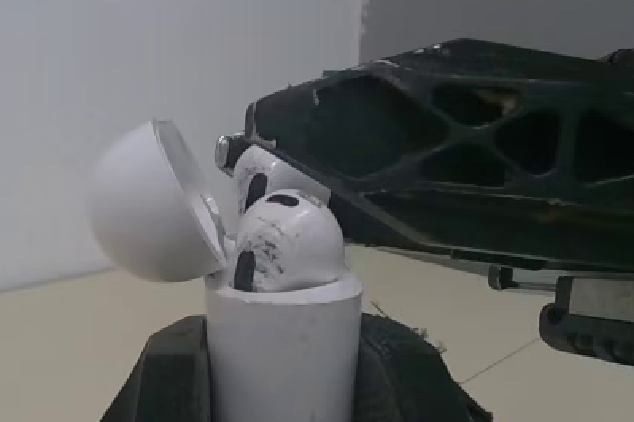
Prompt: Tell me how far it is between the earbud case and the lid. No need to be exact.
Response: ~3 cm

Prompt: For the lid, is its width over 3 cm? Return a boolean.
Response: false

